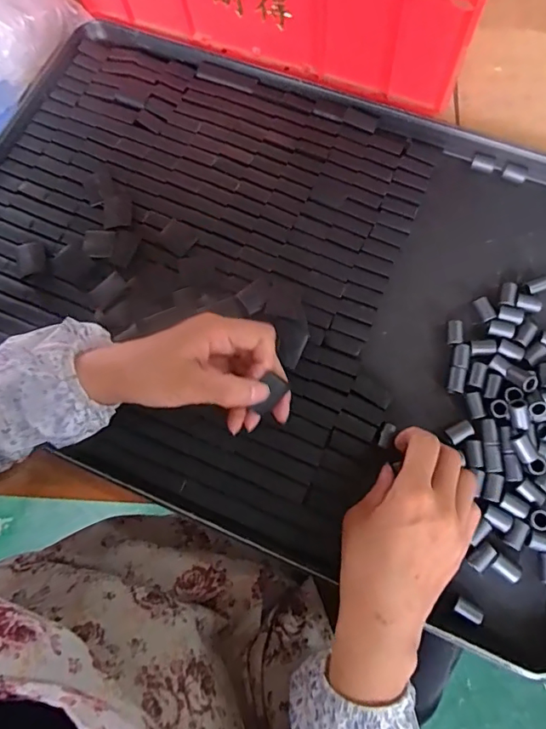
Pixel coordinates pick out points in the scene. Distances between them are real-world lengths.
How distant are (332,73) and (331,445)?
1.179 feet

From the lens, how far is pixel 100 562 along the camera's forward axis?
0.439m

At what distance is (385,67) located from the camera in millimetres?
434

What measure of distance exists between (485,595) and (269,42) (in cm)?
51.9

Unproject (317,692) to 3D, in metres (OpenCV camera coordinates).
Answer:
(0.029, 0.194, 0.311)

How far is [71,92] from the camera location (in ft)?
1.628

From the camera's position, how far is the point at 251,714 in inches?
15.84

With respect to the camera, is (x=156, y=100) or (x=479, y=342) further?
(x=156, y=100)

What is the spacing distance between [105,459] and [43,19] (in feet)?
1.378

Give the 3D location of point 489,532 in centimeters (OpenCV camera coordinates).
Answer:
(16.0, 12.1, 36.1)

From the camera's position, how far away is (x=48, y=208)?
0.466 metres

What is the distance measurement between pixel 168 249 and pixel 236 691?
1.196ft

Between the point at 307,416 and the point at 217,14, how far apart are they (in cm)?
39.1

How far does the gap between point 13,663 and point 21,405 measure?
14.8 centimetres

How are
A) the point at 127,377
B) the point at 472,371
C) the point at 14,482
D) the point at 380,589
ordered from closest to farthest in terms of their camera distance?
the point at 380,589 < the point at 127,377 < the point at 472,371 < the point at 14,482

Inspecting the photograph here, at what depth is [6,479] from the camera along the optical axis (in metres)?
0.428

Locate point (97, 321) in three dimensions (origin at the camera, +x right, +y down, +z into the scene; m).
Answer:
(-0.145, -0.039, 0.428)

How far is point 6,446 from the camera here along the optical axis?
374mm

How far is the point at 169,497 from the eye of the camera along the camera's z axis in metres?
0.393

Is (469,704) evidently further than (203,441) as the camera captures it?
Yes

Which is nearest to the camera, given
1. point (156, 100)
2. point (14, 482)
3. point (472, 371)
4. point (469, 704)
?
point (472, 371)

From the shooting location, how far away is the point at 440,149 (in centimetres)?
44.5

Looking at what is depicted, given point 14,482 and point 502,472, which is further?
point 14,482
